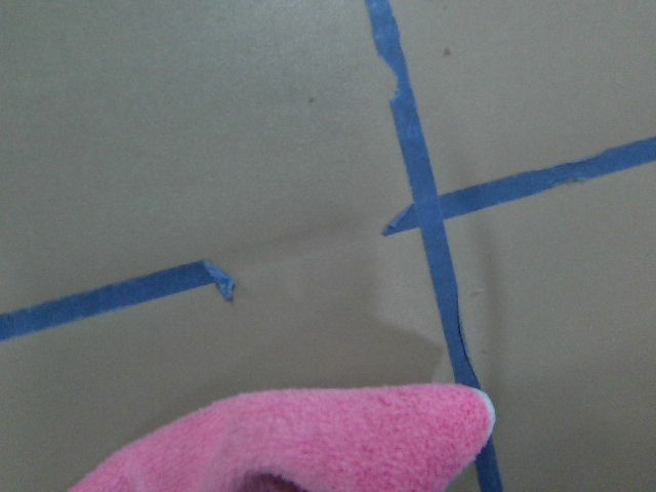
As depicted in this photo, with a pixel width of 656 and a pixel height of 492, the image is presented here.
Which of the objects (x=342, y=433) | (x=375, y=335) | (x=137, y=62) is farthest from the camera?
(x=375, y=335)

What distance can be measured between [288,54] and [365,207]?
2.48 inches

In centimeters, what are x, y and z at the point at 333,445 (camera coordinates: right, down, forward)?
(0.1, 6.2, 14.6)

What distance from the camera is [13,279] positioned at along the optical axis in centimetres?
17.3

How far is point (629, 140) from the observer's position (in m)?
0.190

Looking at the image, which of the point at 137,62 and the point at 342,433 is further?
the point at 137,62

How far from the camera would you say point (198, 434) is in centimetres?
15.7

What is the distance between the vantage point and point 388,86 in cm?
17.9

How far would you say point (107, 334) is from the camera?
7.04 inches

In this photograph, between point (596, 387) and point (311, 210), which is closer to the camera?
point (311, 210)

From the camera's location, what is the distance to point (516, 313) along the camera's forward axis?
194 mm

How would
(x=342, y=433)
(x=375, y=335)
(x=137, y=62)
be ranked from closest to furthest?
(x=342, y=433) → (x=137, y=62) → (x=375, y=335)

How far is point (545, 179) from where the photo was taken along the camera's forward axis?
7.43 inches

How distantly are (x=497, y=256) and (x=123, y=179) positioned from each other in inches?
5.78

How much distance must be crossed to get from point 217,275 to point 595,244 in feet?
0.500

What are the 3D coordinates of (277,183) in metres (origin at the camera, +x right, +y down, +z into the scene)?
(-0.020, -0.023, 0.179)

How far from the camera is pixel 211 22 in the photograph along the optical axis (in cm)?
17.0

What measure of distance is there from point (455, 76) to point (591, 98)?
0.185 ft

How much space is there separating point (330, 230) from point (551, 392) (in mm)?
117

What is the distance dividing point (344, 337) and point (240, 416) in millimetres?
52

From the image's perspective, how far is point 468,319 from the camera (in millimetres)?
193

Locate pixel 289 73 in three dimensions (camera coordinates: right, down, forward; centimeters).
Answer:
(-1.5, -6.3, 17.5)
